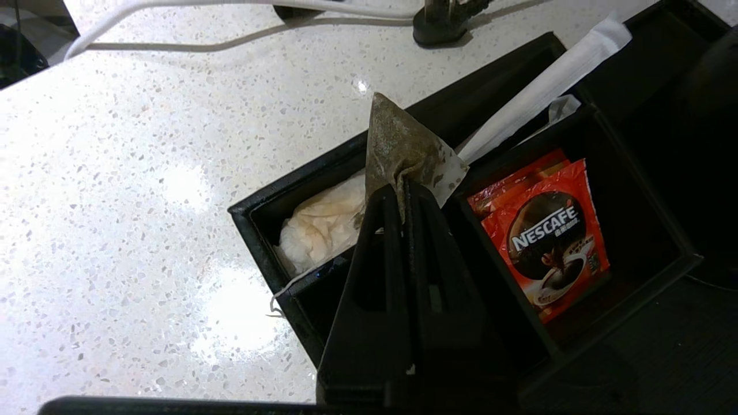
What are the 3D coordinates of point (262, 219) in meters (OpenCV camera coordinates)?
(-0.042, 0.005, 0.144)

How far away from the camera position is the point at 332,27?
28.7 centimetres

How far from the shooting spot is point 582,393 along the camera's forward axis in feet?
0.651

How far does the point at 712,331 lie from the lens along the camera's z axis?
0.208 metres

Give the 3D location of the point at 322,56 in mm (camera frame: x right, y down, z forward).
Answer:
(-36, -113, 277)

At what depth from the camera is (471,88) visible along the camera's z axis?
0.526ft

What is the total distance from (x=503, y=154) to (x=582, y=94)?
4.4cm

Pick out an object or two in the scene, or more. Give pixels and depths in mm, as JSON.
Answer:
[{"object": "tea bag", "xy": [403, 146], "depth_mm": 132}, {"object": "black tray", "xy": [277, 202], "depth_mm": 145}]

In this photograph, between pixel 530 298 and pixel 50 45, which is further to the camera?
pixel 50 45

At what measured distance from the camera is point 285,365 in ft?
0.676

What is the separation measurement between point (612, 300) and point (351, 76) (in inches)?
8.41

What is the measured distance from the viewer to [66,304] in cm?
21.7

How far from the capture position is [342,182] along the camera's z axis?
0.515ft

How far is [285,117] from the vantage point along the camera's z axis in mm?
259

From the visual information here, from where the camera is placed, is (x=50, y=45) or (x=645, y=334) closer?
(x=645, y=334)

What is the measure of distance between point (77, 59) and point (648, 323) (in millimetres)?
424

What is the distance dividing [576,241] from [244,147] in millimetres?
208

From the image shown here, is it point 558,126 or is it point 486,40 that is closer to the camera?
point 558,126
